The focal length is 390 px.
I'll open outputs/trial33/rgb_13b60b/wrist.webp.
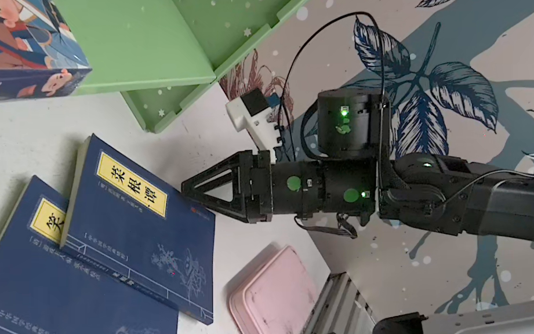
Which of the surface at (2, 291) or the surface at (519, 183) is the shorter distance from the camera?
surface at (2, 291)
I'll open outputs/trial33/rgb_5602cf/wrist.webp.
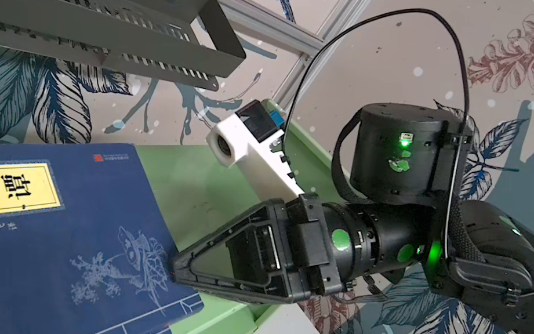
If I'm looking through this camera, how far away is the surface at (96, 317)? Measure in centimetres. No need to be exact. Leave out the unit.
21
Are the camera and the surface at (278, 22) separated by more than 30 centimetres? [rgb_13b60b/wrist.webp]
yes
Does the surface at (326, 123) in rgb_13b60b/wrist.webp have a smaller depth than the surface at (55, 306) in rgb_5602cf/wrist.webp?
no
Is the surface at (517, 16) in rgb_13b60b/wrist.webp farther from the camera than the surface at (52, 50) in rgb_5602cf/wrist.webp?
yes
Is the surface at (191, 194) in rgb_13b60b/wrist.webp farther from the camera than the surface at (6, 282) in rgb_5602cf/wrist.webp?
yes
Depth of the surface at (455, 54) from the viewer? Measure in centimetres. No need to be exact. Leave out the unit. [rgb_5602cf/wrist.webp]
80
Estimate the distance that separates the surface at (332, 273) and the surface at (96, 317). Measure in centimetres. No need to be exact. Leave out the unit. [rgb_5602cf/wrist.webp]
15
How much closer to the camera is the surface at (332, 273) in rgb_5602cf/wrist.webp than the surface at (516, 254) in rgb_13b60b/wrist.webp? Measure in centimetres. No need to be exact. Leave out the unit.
49
